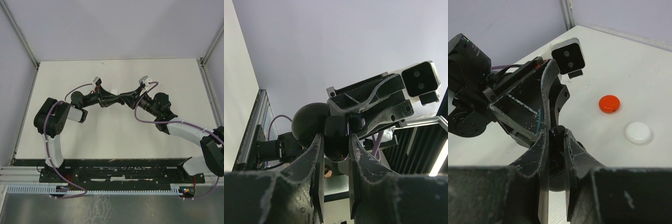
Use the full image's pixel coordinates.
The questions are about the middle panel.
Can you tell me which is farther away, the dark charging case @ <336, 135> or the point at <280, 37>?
The point at <280, 37>
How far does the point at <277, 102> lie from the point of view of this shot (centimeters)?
81.7 centimeters
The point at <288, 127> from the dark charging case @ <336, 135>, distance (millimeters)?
820 millimeters
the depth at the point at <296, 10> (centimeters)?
61.7 centimeters
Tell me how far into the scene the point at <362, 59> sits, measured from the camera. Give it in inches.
29.9 inches
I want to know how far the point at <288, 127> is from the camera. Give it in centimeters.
91.1 centimeters
